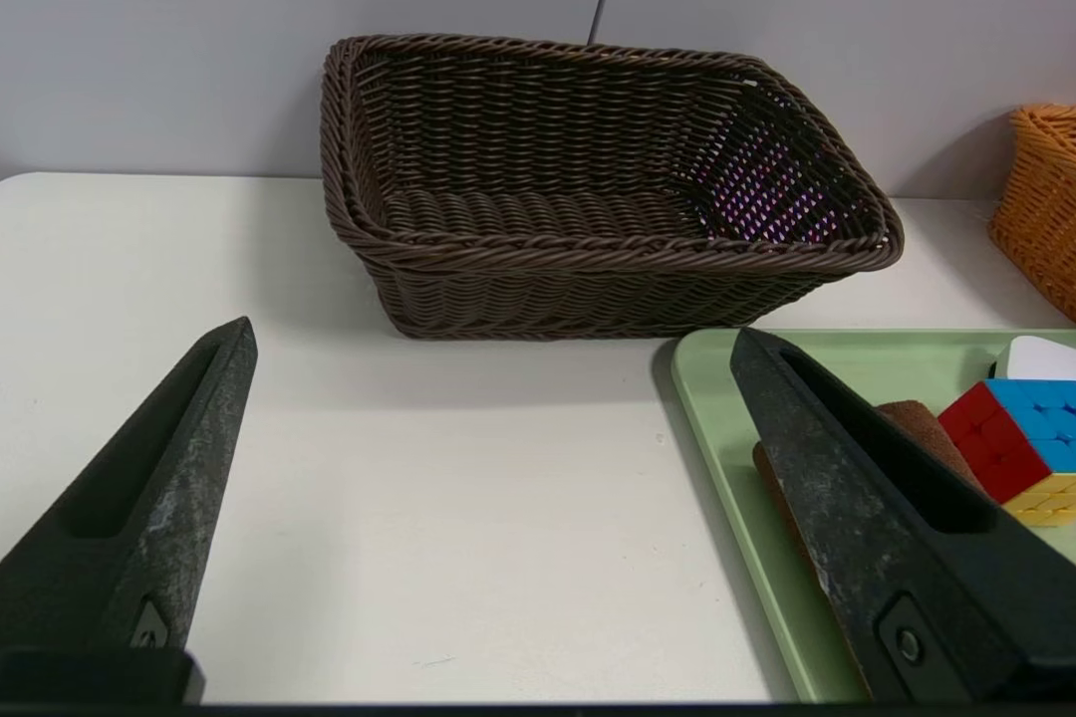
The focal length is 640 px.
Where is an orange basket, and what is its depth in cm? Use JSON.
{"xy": [1034, 230], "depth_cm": 46.9}
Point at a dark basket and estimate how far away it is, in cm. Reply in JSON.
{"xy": [596, 190], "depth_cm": 47.2}
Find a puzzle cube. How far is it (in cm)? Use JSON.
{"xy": [1012, 424], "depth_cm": 30.6}
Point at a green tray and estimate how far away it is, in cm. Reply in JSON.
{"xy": [897, 364], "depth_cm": 40.3}
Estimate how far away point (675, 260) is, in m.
0.296
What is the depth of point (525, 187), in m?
0.464
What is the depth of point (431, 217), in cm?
43.3
